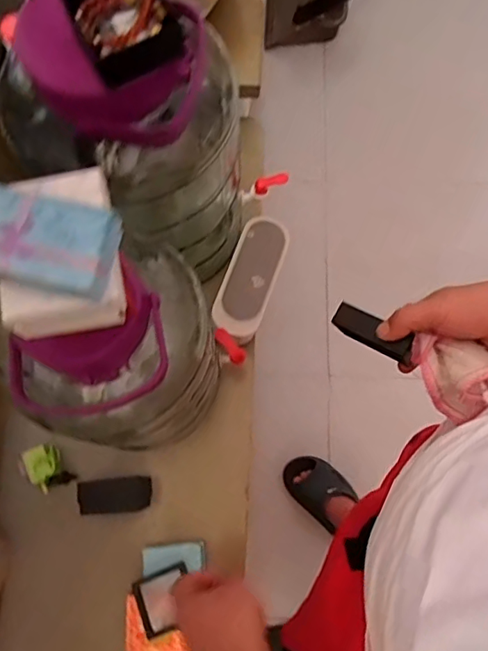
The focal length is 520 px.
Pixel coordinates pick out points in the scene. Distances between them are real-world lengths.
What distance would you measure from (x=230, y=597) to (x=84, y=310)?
1.005 feet

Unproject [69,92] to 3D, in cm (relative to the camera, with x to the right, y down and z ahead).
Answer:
(-15.0, -20.0, 45.0)

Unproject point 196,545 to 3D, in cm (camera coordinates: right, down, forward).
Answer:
(-6.3, 29.0, 68.3)

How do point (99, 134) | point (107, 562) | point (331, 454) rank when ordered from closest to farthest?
point (99, 134), point (107, 562), point (331, 454)

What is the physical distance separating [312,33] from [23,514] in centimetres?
161.4

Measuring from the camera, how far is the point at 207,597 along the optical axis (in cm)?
48.8

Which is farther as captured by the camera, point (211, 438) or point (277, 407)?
point (277, 407)

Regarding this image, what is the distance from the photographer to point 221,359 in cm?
71.3

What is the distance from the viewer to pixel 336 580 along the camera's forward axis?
22.06 inches

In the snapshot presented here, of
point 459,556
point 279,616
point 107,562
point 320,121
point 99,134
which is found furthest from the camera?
point 320,121

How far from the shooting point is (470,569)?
254mm

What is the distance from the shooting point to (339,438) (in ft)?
4.47

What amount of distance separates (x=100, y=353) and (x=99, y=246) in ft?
0.54

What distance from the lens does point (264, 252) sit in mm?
757

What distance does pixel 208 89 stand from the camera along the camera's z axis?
1.951 feet

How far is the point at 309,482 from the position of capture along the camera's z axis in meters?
1.25

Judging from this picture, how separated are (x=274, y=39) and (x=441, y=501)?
173.5 centimetres

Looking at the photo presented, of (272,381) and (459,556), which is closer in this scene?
(459,556)

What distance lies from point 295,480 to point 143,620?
0.67 metres

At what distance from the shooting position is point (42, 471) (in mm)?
684

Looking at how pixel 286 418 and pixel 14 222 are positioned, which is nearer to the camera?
pixel 14 222

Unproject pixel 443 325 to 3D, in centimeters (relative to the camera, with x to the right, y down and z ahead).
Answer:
(18.4, 0.1, 48.6)

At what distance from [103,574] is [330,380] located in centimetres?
78.0
